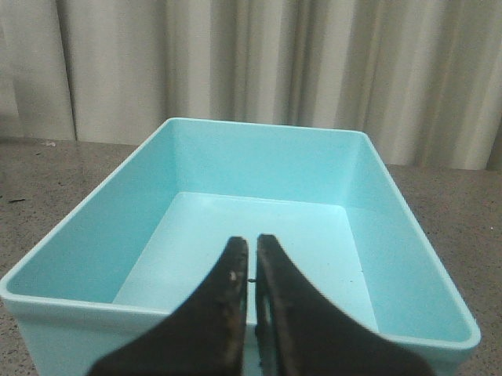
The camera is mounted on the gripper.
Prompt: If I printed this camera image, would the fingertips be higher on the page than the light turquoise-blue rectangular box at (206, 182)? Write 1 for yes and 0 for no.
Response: 0

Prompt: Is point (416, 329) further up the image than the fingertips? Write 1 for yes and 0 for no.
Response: 0

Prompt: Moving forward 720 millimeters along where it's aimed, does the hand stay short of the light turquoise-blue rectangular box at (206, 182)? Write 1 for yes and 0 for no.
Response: 0

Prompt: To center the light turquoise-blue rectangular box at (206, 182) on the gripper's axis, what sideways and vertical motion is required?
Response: 5.2 centimeters to the left, 11.1 centimeters down

